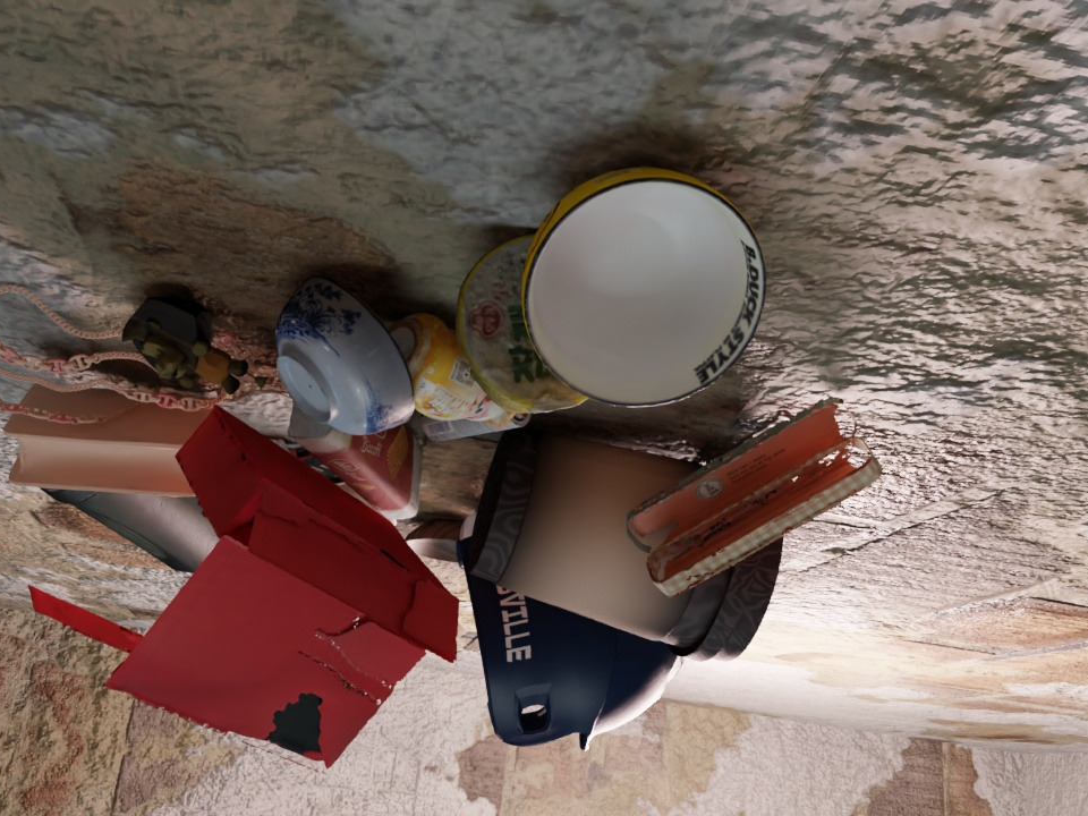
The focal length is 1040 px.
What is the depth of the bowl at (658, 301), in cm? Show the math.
Edge pixels: (520, 287), (765, 287)
Real size ≈ 12.3 cm
Size in the image = 765 - 520 = 245 px
Depth = focal length × real size / size in the image = 1040 × 12.3 / 245 = 52.2 cm
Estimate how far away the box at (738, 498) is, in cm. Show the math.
Edge pixels: (646, 564), (863, 440)
Real size ≈ 18.2 cm
Size in the image = √((863 - 646)² + (564 - 440)²) = 250 px
Depth = focal length × real size / size in the image = 1040 × 18.2 / 250 = 75.7 cm
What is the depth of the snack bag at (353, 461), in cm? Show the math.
Edge pixels: (295, 403), (418, 509)
Real size ≈ 13.2 cm
Size in the image = √((418 - 295)² + (509 - 403)²) = 162 px
Depth = focal length × real size / size in the image = 1040 × 13.2 / 162 = 84.7 cm
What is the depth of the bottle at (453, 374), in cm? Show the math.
Edge pixels: (405, 316), (497, 426)
Real size ≈ 9.8 cm
Size in the image = √((497 - 405)² + (426 - 316)²) = 143 px
Depth = focal length × real size / size in the image = 1040 × 9.8 / 143 = 71.3 cm
